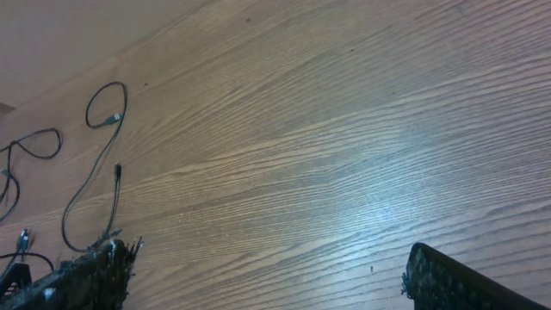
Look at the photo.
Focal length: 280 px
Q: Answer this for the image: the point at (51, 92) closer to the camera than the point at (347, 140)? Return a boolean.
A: false
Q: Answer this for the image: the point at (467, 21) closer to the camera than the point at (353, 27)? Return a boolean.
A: true
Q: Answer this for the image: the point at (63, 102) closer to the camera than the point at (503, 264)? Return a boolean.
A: false
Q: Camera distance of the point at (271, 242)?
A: 39.3 centimetres
